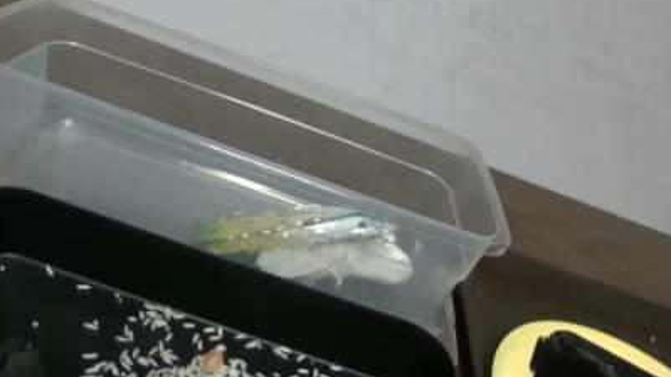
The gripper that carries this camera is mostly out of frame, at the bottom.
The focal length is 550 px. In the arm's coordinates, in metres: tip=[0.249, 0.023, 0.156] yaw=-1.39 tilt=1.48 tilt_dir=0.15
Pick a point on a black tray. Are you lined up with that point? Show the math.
Black tray: pixel (9, 229)
Where the gripper would land, going straight down: below the image
Error right in the image ≈ -0.107 m
Error up in the image ≈ 0.169 m
Image right, in the arm's axes = (cos(yaw), sin(yaw)) = (cos(-1.39), sin(-1.39)) = (0.180, -0.984)
Image up, in the arm's axes = (-sin(yaw), cos(yaw)) = (0.984, 0.180)
Move = error right * image right + error up * image up = -0.107 * (0.180, -0.984) + 0.169 * (0.984, 0.180) = (0.147, 0.136) m
Target = tip + move = (0.249, 0.023) + (0.147, 0.136) = (0.396, 0.159) m
Length of the move = sqrt(0.147^2 + 0.136^2) = 0.200 m
Lined up (within 0.02 m)? 0.200 >= 0.02, so no
